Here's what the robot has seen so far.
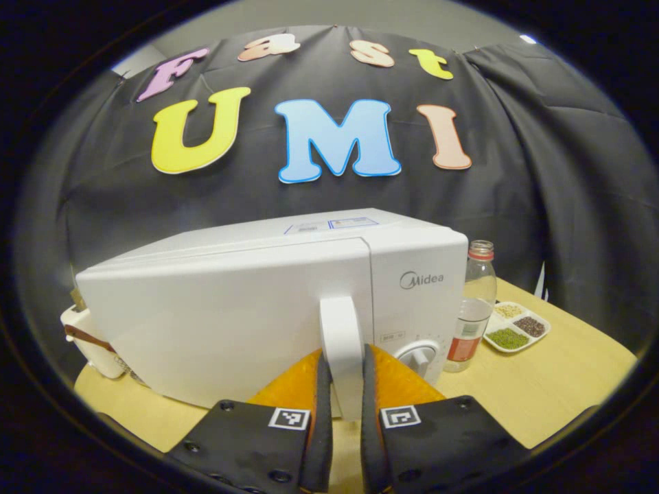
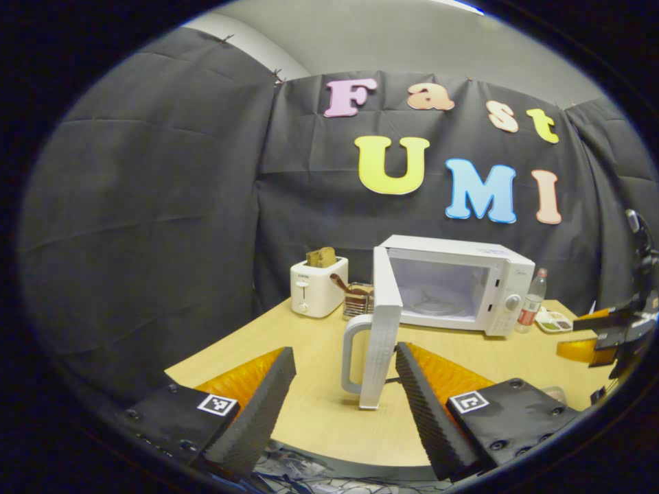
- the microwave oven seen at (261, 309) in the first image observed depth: 5 inches
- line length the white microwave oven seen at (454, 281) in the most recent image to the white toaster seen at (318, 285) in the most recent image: 18 inches
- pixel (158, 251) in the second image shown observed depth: 24 inches
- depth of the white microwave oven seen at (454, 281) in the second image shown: 25 inches
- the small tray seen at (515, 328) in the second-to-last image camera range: 12 inches
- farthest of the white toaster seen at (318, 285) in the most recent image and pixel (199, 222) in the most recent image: pixel (199, 222) in the most recent image
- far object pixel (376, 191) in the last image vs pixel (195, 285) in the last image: pixel (376, 191) in the last image
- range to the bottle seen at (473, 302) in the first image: 9 inches
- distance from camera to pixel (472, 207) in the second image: 33 inches
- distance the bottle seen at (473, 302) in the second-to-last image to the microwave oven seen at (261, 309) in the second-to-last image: 10 inches
